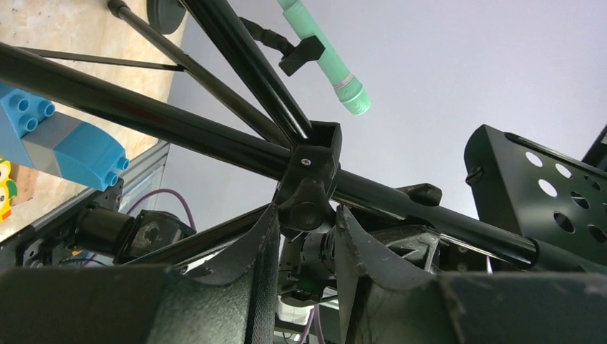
whats the distance to the hub at x=309, y=172 from the gripper fingers
(in cm)

1.9 centimetres.

